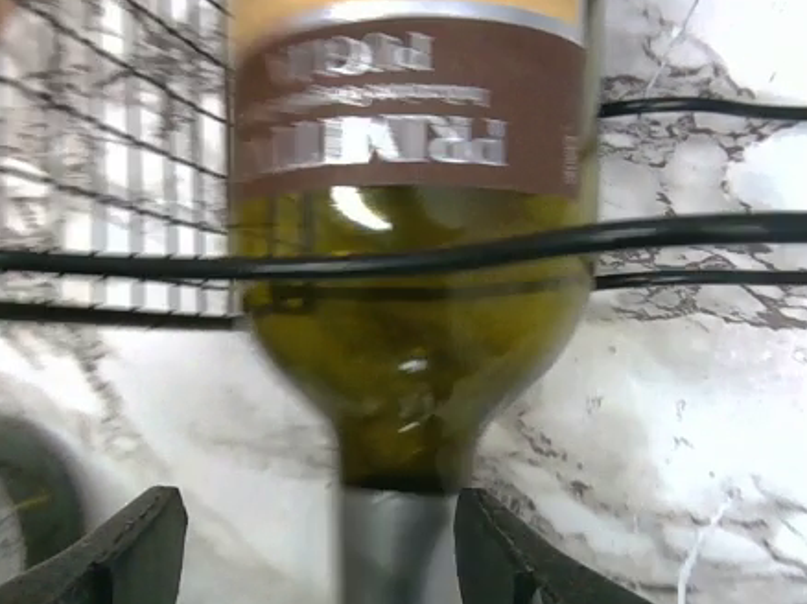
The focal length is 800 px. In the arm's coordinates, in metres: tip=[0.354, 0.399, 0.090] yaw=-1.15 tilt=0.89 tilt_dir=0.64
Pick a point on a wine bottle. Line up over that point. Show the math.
Wine bottle: pixel (415, 325)
Spot straight below the gripper: (339, 498)
Offset right in the image ≈ 0.019 m
Offset up in the image ≈ 0.033 m
Image right, in the arm's axes = (cos(yaw), sin(yaw)) = (cos(-1.15), sin(-1.15)) = (0.408, -0.913)
Image up, in the arm's axes = (-sin(yaw), cos(yaw)) = (0.913, 0.408)
Move = offset right × image right + offset up × image up = 0.019 × (0.408, -0.913) + 0.033 × (0.913, 0.408) = (0.038, -0.004) m
New position = tip + move = (0.354, 0.399) + (0.038, -0.004) = (0.392, 0.395) m
Length of the move = √(0.038² + (-0.004)²) = 0.038 m
Lined up before moving (within 0.02 m)? 0.038 ≥ 0.02, so no
